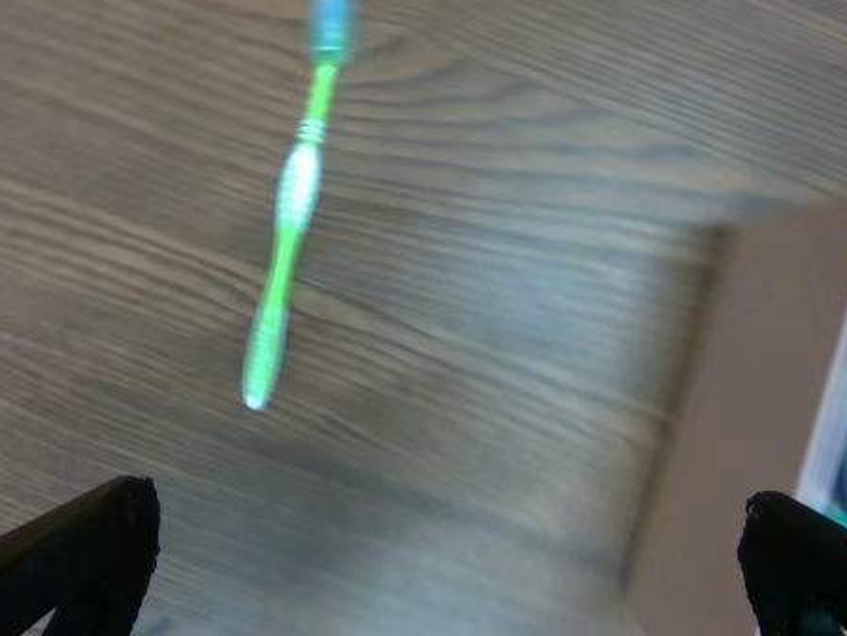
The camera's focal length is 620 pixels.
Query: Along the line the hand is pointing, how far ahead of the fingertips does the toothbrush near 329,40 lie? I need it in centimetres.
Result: 23.0 centimetres
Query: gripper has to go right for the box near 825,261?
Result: yes
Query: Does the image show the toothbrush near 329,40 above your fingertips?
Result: yes
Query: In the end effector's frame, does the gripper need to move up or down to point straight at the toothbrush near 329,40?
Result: up
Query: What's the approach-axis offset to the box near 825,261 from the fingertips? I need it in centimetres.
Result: 12.4 centimetres
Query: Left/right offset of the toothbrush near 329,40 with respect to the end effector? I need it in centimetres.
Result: 5.3 centimetres left
